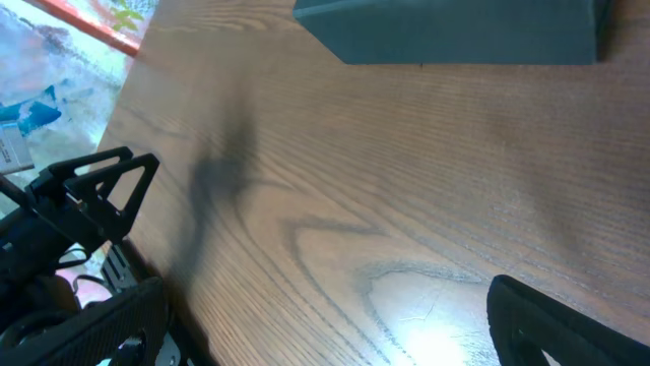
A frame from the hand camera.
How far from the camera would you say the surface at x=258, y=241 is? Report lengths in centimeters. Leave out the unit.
35.0

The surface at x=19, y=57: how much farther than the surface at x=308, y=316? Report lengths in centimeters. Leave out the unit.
40.9

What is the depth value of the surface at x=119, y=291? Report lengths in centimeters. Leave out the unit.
47.2

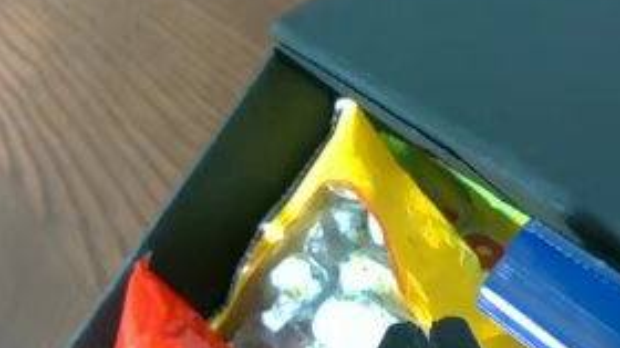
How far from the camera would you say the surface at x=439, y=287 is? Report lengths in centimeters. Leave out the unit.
18.8

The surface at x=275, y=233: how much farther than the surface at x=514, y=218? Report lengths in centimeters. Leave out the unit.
3.1

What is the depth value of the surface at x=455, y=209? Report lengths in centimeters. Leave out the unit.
21.6

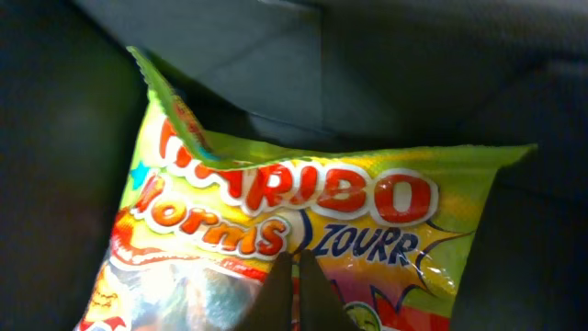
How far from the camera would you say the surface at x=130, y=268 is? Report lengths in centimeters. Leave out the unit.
10.3

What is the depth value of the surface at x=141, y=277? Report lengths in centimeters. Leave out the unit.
10.3

